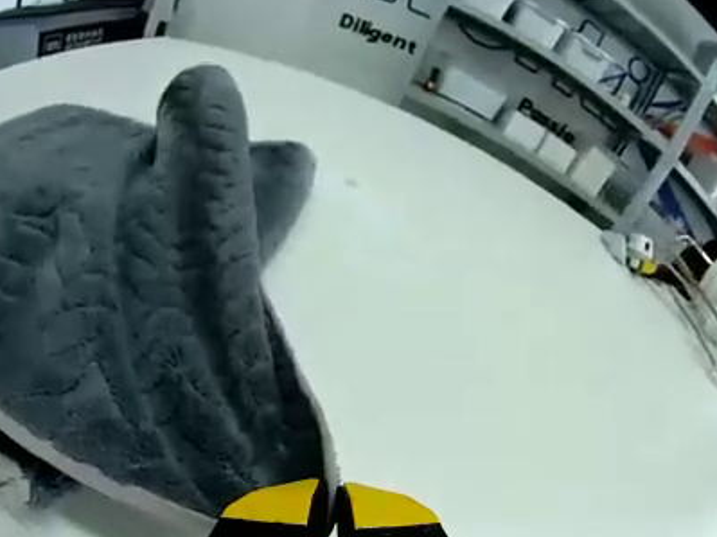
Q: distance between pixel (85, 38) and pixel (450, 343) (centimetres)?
About 251.3 centimetres.
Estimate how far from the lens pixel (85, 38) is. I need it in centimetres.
About 149.9 centimetres.
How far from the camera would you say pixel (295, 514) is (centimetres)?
About 7.7 centimetres.
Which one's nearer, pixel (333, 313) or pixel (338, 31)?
Pixel (333, 313).
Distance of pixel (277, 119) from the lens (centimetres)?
About 48.9 centimetres.
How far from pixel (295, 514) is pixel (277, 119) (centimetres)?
About 50.0 centimetres.
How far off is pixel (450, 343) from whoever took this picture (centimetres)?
About 26.2 centimetres.
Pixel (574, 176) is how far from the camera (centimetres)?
About 207.9 centimetres.
